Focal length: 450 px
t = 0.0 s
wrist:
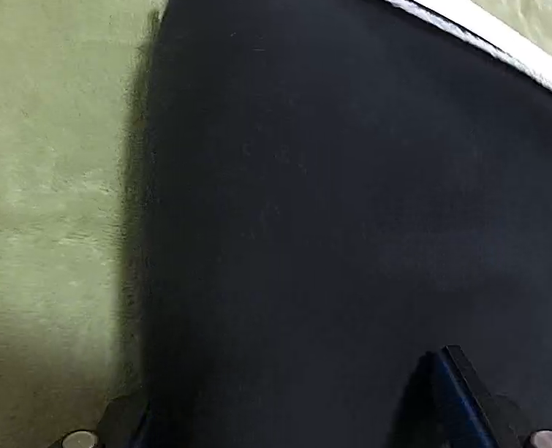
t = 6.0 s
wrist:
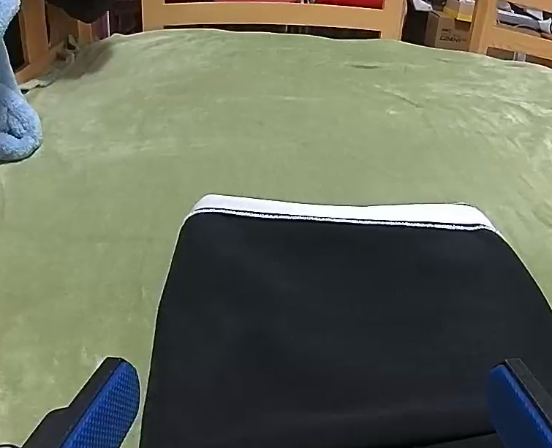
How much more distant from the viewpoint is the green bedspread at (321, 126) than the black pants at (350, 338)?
410 millimeters

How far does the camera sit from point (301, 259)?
403 millimeters

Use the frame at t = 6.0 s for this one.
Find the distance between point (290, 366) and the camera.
317 millimeters

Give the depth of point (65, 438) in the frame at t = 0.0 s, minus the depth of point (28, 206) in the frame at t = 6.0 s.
-472 millimeters

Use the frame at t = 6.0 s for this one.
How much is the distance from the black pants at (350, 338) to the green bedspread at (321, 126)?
483 millimeters

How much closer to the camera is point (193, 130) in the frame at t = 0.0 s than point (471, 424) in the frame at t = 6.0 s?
167 millimeters

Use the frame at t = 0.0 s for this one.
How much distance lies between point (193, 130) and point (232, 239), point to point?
29 millimeters

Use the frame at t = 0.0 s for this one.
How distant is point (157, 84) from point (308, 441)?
98 millimeters

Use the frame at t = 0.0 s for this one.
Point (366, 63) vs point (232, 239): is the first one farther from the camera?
Yes

